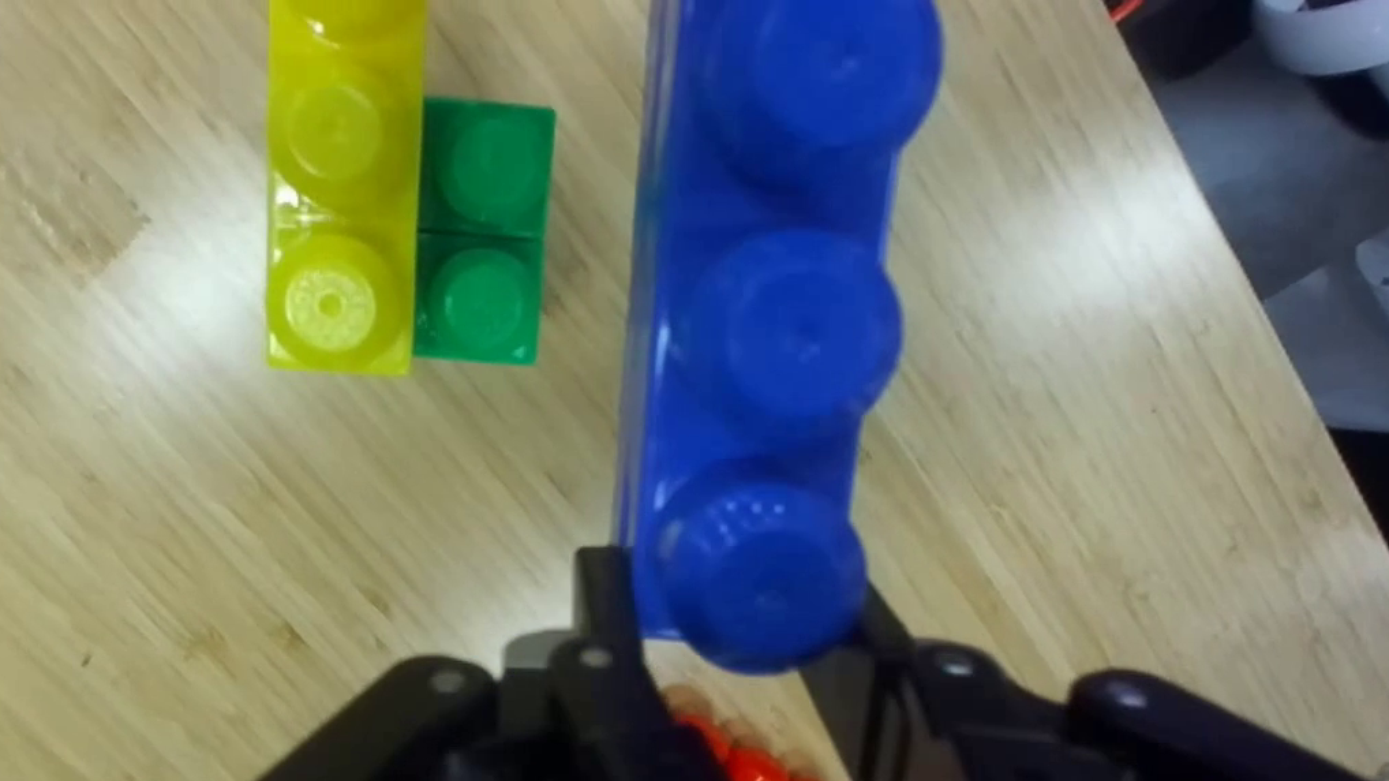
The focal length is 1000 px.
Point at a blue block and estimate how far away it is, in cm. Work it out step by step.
Position in the image: (786, 328)
Opposite edges: (636, 321), (900, 341)
Apparent size = √((900 - 636)² + (341 - 321)²) = 265 px
True size ≈ 3.6 cm
Depth = focal length · true size / apparent size = 1000 · 3.6 / 265 = 13.6 cm
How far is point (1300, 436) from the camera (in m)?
0.436
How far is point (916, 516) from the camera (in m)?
0.427
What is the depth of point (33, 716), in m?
0.409
